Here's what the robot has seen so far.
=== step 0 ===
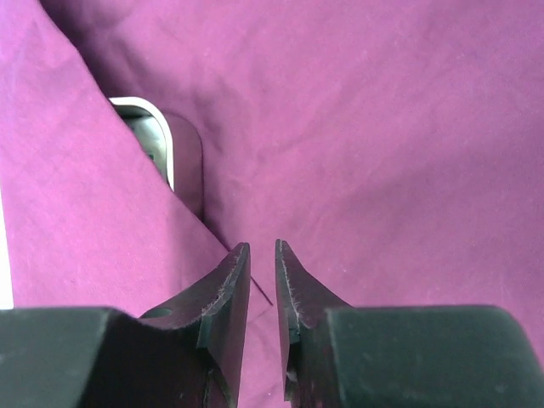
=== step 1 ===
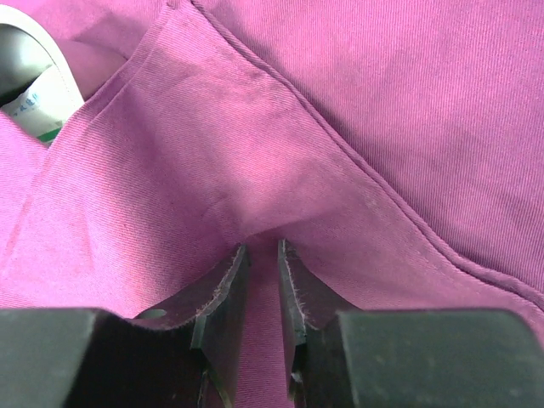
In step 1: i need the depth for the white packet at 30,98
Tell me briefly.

The camera is 15.2 cm from the white packet at 30,98.

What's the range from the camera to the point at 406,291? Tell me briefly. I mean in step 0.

Estimated at 20.6 cm.

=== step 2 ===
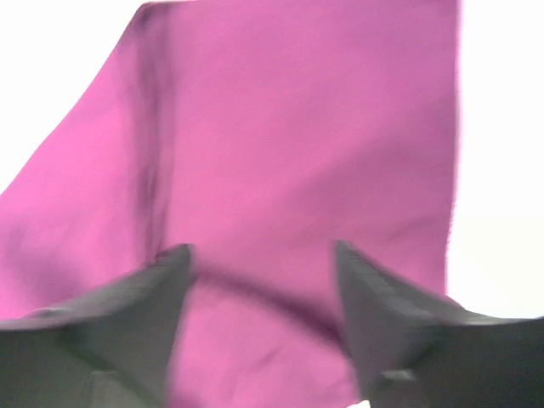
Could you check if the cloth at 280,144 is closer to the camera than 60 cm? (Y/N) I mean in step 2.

Y

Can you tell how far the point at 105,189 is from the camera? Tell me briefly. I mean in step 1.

Approximately 13.5 cm.

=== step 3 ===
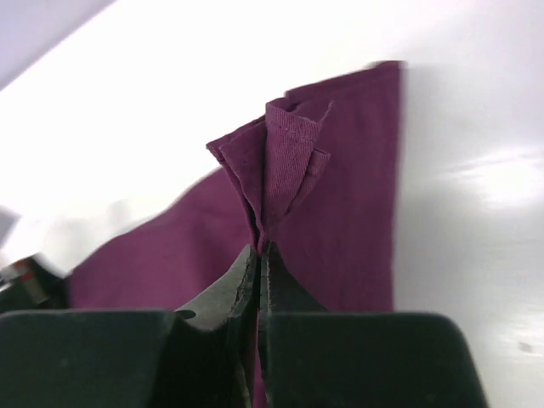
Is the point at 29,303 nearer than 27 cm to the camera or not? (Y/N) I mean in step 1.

Y

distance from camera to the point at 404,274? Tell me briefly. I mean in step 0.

About 20.5 cm.

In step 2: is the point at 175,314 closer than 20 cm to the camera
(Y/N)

Y

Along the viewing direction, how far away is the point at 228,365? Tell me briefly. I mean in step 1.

11.0 cm.

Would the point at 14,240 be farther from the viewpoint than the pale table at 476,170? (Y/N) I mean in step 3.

Y

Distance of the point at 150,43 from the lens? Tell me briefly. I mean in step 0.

23.5 cm from the camera.

